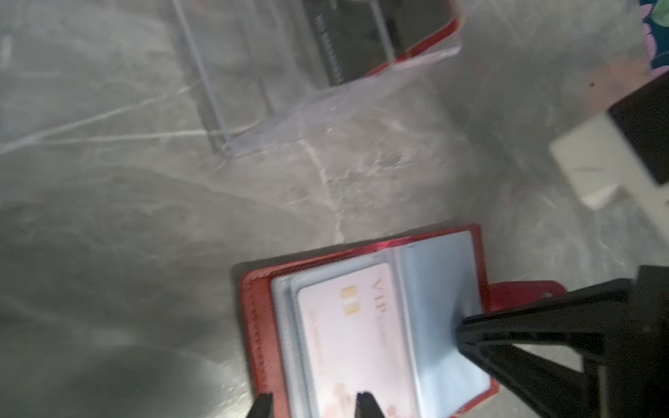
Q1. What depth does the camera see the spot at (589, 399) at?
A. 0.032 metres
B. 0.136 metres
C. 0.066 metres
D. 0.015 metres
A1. B.

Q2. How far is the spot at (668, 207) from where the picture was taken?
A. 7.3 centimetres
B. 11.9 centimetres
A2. B.

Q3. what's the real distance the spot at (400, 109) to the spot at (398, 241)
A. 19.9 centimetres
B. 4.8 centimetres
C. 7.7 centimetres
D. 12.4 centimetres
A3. C.

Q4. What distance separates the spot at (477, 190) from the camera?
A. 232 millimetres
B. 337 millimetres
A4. A.

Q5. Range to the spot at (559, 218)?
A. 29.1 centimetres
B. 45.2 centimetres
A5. A.

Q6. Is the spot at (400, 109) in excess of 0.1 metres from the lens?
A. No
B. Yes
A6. B.

